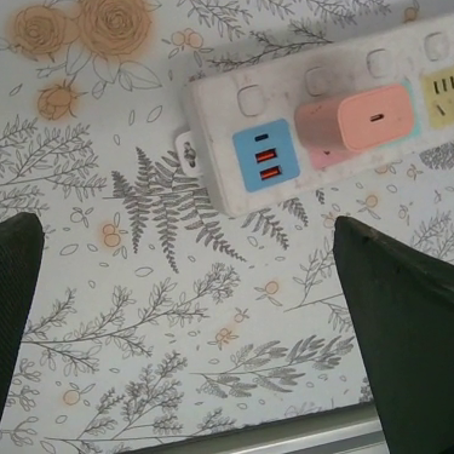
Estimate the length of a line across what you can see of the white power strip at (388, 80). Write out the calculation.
Physical span ≈ 7.5 cm
Edges: (376, 34), (408, 154)
Apparent span = √((408 - 376)² + (154 - 34)²) = 124 px
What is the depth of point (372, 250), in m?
0.12
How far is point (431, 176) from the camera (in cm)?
32.7
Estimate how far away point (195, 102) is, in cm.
25.4
